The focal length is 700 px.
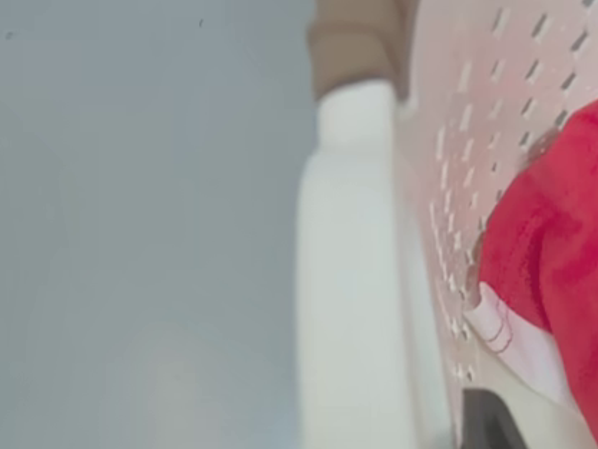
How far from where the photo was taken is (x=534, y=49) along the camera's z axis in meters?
0.149

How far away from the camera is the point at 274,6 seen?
23.2 centimetres

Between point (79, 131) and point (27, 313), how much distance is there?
55 millimetres

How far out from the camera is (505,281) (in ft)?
0.593

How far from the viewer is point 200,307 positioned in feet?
0.702

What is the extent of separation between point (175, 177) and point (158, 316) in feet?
0.135

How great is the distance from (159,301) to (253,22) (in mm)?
88

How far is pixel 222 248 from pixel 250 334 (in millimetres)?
26

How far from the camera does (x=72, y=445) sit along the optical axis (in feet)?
0.687

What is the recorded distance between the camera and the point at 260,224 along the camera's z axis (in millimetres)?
218

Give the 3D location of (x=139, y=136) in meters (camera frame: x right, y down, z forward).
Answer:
(-0.045, -0.024, 0.226)

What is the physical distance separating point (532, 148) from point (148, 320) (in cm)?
11.9

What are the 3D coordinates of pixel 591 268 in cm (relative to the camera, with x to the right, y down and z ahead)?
(7.6, 1.0, 17.5)

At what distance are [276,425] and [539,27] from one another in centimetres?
12.8

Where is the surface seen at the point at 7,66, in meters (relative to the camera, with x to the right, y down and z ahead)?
(-0.082, -0.043, 0.233)

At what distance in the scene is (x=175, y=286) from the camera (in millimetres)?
216

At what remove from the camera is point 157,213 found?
0.221 m

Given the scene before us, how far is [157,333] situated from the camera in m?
0.214
